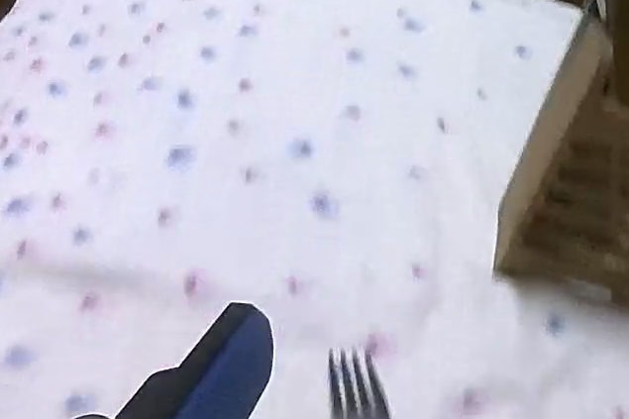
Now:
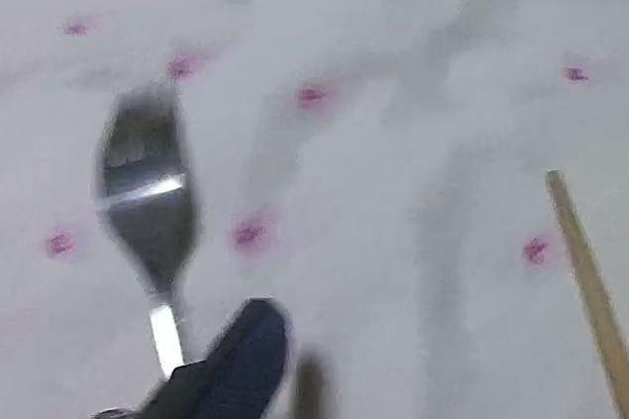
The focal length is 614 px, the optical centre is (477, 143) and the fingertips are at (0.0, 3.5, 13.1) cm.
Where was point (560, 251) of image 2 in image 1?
out of view
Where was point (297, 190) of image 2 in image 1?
out of view
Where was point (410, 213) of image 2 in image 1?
out of view
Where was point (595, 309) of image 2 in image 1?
out of view
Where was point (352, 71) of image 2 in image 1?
[494, 392]
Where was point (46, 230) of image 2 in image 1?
out of view
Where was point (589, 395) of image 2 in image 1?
out of view
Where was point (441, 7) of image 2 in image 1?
[548, 360]
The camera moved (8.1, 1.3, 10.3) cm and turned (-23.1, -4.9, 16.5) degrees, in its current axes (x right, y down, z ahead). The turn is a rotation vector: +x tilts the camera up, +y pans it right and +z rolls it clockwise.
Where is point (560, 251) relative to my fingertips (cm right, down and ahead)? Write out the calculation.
Same point in image 1: out of view, so can't triangulate
Estimated depth ≈ 15.3 cm
Right of the camera = (x - centre x) · depth / focal length = (560 - 477) · 15.3 / 614 = 2.1 cm
Down from the camera = (y - centre y) · depth / focal length = (251 - 143) · 15.3 / 614 = 2.7 cm
Offset = (right, down, depth) - fingertips = (2.1, 2.7, 15.3) - (0.0, 3.5, 13.1) = (2.1, -0.8, 2.2) cm
Is that point where the fingertips would close? no
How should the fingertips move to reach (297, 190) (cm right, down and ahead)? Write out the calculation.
Same point in image 1: out of view, so can't triangulate
Estimated depth ≈ 15.4 cm
Right of the camera ≈ -4.7 cm
Down from the camera ≈ 1.2 cm
Offset = (right, down, depth) - fingertips = (-4.7, 1.2, 15.4) - (0.0, 3.5, 13.1) = (-4.7, -2.3, 2.3) cm
Is that point where the fingertips would close? no
